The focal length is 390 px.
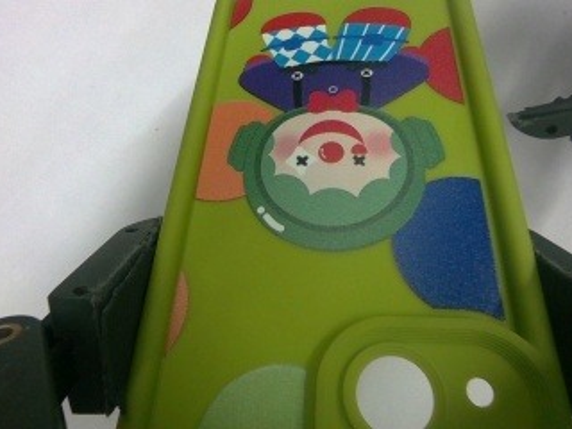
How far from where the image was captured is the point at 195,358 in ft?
0.21

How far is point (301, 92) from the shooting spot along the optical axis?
8.6 cm

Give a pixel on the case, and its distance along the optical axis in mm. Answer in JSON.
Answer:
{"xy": [336, 249], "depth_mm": 69}

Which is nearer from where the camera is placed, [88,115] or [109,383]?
[109,383]

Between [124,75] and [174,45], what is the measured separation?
0.097ft

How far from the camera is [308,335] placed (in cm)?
6.4

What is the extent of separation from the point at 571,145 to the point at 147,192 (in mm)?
195

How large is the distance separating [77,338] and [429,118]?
0.07 metres

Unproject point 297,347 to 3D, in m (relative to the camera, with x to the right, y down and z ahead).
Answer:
(0.002, 0.022, 0.063)

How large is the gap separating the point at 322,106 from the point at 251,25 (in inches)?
1.34

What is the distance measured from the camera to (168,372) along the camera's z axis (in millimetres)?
64

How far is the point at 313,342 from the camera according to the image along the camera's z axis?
0.207 ft

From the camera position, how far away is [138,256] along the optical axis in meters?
0.07

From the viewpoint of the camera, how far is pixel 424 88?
0.08 m

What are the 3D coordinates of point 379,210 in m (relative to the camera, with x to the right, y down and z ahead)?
(0.017, -0.001, 0.071)

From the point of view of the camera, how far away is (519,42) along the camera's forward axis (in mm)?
203

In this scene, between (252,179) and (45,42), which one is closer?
(252,179)

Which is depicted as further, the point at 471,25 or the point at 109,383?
the point at 471,25
